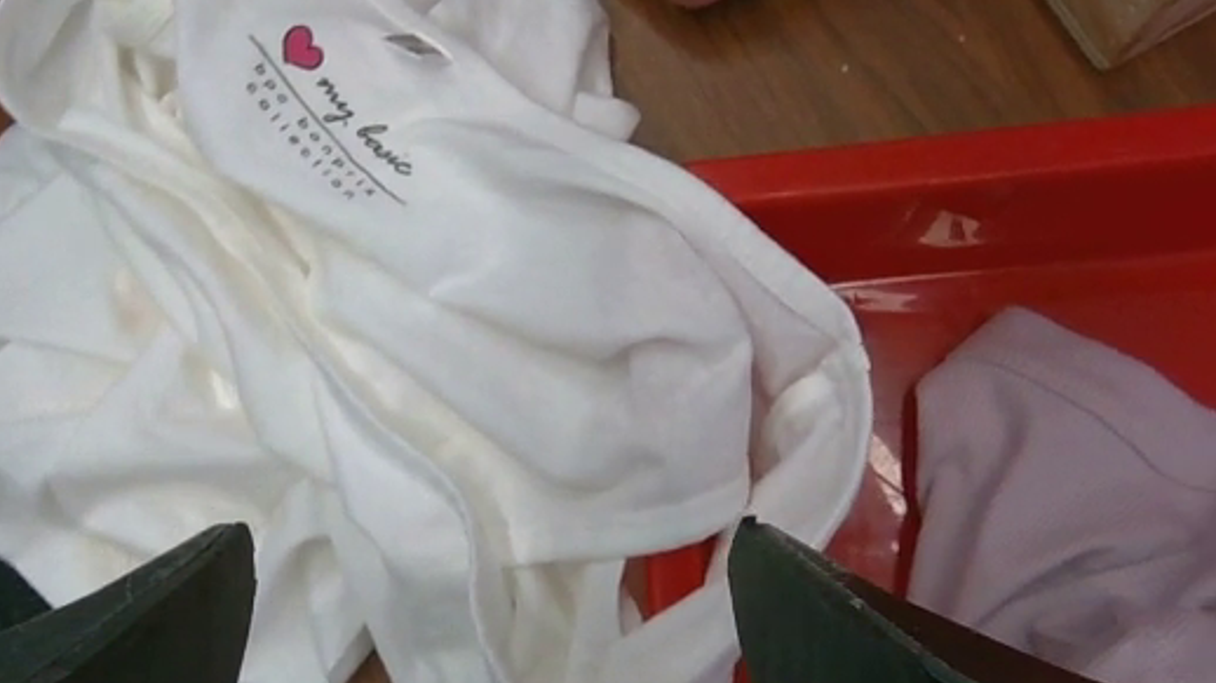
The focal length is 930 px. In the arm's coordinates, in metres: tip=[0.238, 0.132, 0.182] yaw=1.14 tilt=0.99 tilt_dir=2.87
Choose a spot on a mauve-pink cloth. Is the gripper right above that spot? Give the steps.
Mauve-pink cloth: pixel (1071, 470)
Spot straight below the gripper: (577, 533)
Gap right in the picture ≈ 0.134 m
Gap up in the picture ≈ 0.018 m
Picture right, in the arm's axes = (cos(yaw), sin(yaw)) = (cos(1.14), sin(1.14)) = (0.418, 0.909)
Picture up, in the arm's axes = (-sin(yaw), cos(yaw)) = (-0.909, 0.418)
Move = gap right * picture right + gap up * picture up = 0.134 * (0.418, 0.909) + 0.018 * (-0.909, 0.418) = (0.040, 0.129) m
Target = tip + move = (0.238, 0.132) + (0.040, 0.129) = (0.278, 0.261) m
Distance to move = sqrt(0.040^2 + 0.129^2) = 0.135 m
Lined up (within 0.02 m)? 0.135 >= 0.02, so no
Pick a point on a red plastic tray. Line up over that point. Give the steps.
Red plastic tray: pixel (1092, 224)
Spot straight below the gripper: (577, 533)
Gap right in the picture ≈ 0.141 m
Gap up in the picture ≈ 0.086 m
Picture right, in the arm's axes = (cos(yaw), sin(yaw)) = (cos(1.14), sin(1.14)) = (0.418, 0.909)
Picture up, in the arm's axes = (-sin(yaw), cos(yaw)) = (-0.909, 0.418)
Move = gap right * picture right + gap up * picture up = 0.141 * (0.418, 0.909) + 0.086 * (-0.909, 0.418) = (-0.019, 0.164) m
Target = tip + move = (0.238, 0.132) + (-0.019, 0.164) = (0.219, 0.296) m
Distance to move = sqrt((-0.019)^2 + 0.164^2) = 0.165 m
Lined up to begin with (within 0.02 m)? 0.165 >= 0.02, so no
